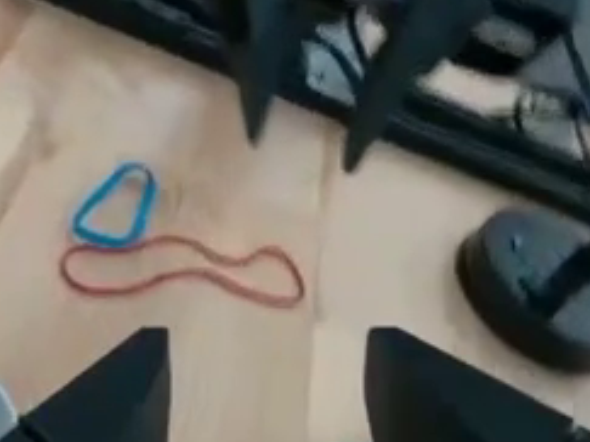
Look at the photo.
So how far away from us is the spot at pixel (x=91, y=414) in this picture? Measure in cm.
7.6 centimetres
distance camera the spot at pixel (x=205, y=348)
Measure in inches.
16.6 inches
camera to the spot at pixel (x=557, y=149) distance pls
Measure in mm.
704 millimetres
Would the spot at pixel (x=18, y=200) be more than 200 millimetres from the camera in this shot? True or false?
true
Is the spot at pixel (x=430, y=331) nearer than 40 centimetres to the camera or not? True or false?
false
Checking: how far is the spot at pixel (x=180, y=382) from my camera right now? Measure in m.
0.400 metres
